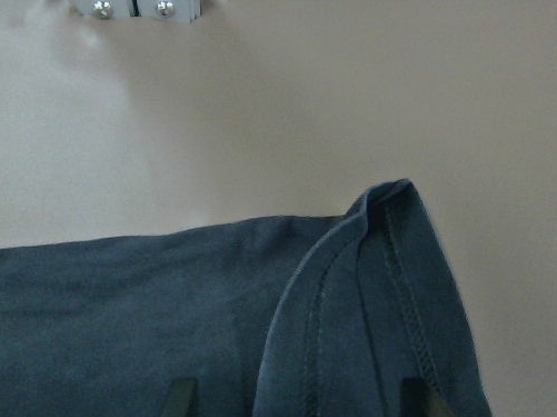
Question: Depth estimate for point [320, 160], please.
Answer: About 24.9 centimetres.

Question: dist point [475, 286] to point [27, 354]?
Answer: I'd say 17.1 centimetres.

Question: How far apart are point [246, 281] and point [320, 160] in real space, point to point?
Answer: Roughly 7.7 centimetres.

Question: Give the depth of point [246, 281] relative to the camera.
Answer: It's roughly 20.3 centimetres from the lens.

Question: I need to know which of point [369, 327] and point [192, 72] is farther from the camera.
Answer: Farther: point [192, 72]

Question: Compared with point [27, 354], is point [475, 286] closer to the camera?
Answer: No.

Question: How much distance separates the camera from point [420, 127]?
Answer: 26.8 centimetres, roughly.

